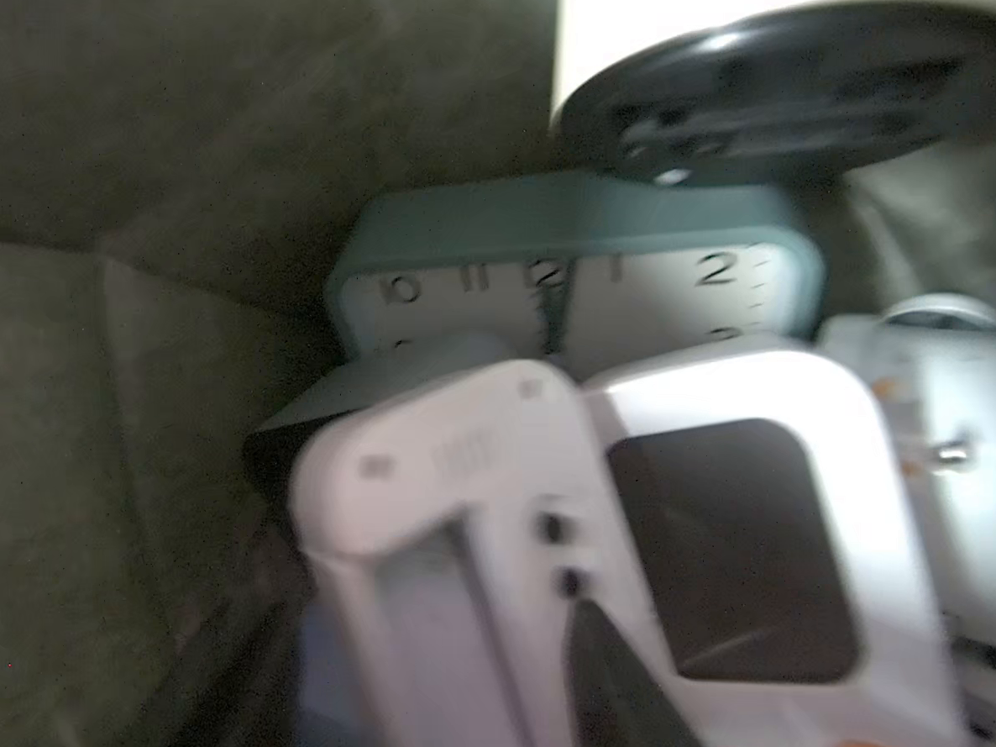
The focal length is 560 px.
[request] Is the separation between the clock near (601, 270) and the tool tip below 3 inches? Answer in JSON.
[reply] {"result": false}
